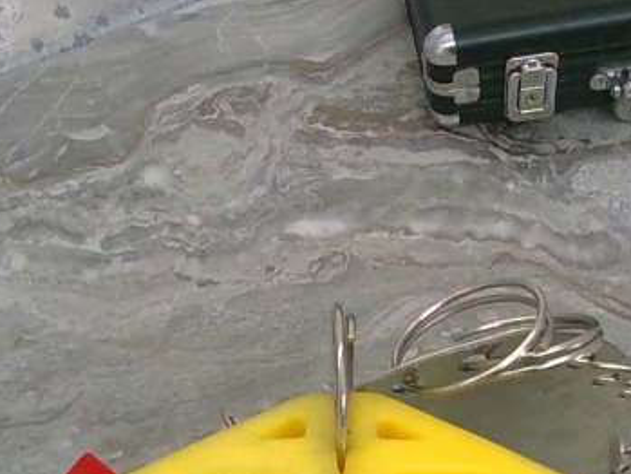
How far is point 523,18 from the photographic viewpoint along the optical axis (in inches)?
13.75

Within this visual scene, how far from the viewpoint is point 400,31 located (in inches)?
18.52

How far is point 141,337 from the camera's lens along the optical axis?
0.358m

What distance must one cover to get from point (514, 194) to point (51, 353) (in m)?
0.249

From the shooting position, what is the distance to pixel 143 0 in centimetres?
55.4

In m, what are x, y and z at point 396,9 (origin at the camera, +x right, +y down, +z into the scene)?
(0.057, -0.160, 0.488)

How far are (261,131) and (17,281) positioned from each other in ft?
0.535

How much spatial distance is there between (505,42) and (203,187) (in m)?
0.187

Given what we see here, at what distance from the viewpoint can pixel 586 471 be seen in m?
0.283

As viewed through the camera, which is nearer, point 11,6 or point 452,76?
point 452,76

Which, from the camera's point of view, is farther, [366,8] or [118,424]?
[366,8]

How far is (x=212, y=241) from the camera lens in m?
0.388

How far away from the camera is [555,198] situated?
36.4 cm

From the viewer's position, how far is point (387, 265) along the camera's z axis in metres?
0.358

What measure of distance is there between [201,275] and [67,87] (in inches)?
8.34

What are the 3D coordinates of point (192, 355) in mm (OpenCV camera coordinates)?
(-59, 56, 347)

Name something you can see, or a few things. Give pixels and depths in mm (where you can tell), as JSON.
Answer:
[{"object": "keyring", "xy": [470, 341]}, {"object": "desk", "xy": [100, 223], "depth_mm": 411}]

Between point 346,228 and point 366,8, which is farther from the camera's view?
point 366,8
